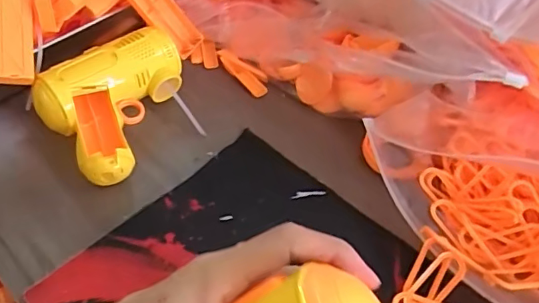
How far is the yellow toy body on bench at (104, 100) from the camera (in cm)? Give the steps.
Endpoints: (41, 120), (178, 52)
Real size: about 13.4 cm
Size in pixels = sqrt((178 - 41)^2 + (120 - 52)^2) = 153 px
Focal length: about 510 px
Distance = focal length * real size / size in pixels = 510 * 13.4 / 153 = 44.7 cm
